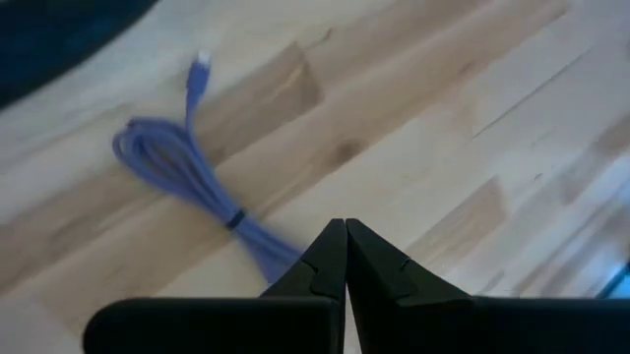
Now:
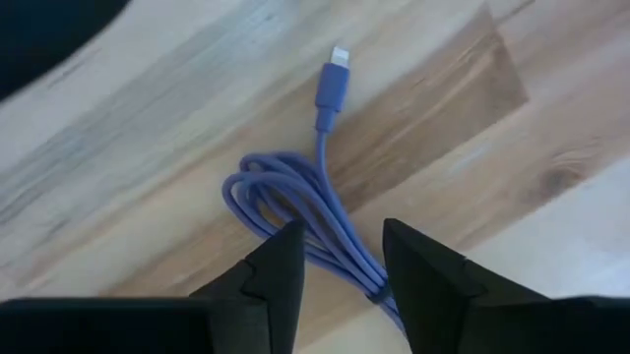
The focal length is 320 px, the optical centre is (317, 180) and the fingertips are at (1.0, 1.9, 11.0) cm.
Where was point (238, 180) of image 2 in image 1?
[125, 135]
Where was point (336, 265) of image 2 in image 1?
[201, 202]
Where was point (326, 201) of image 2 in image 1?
[195, 153]
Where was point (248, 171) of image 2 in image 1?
[135, 128]
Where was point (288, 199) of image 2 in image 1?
[166, 150]
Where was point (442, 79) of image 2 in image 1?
[271, 81]
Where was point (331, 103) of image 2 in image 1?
[197, 88]
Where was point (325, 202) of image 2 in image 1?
[195, 154]
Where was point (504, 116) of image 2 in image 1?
[310, 108]
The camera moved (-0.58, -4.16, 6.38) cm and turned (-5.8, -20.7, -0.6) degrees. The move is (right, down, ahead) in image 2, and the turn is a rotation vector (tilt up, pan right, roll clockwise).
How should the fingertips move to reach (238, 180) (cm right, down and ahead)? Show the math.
In image 1: (125, 135)
Lens distortion: small
With the camera's turn undone = (125, 135) rotated by (5.8, 20.7, 0.6) degrees = (258, 108)
Disparity in y = 108 − 180 = -72 px
Pixels from centre = 108 − 180 = -72 px
Depth = (focal length × move down − pixels from centre × move ahead) / disparity = (320 × (-4.16) − (-72) × 6.38) / (-72) = (-1331.2 − (-459.36)) / (-72) = -871.84 / (-72) = 12.1 cm
Right of the camera = (x − centre x) × depth / focal length = (238 − 317) × 12.1 / 320 = -3.0 cm
Down from the camera = (y − centre y) × depth / focal length = (180 − 180) × 12.1 / 320 = 0.0 cm
Offset = (right, down, depth) − fingertips = (-3.0, 0.0, 12.1) − (1.0, 1.9, 11.0) = (-4.0, -1.9, 1.1) cm
Between the fingers? no
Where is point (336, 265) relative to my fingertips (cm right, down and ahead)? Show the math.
In image 1: (201, 202)
Lens distortion: small
With the camera's turn undone = (201, 202) rotated by (5.8, 20.7, 0.6) degrees = (321, 168)
Disparity in y = 168 − 265 = -97 px
Pixels from centre = 168 − 180 = -12 px
Depth = (focal length × move down − pixels from centre × move ahead) / disparity = (320 × (-4.16) − (-12) × 6.38) / (-97) = (-1331.2 − (-76.56)) / (-97) = -1254.64 / (-97) = 12.9 cm
Right of the camera = (x − centre x) × depth / focal length = (336 − 317) × 12.9 / 320 = 0.8 cm
Down from the camera = (y − centre y) × depth / focal length = (265 − 180) × 12.9 / 320 = 3.4 cm
Offset = (right, down, depth) − fingertips = (0.8, 3.4, 12.9) − (1.0, 1.9, 11.0) = (-0.2, 1.5, 1.9) cm
Between the fingers? no
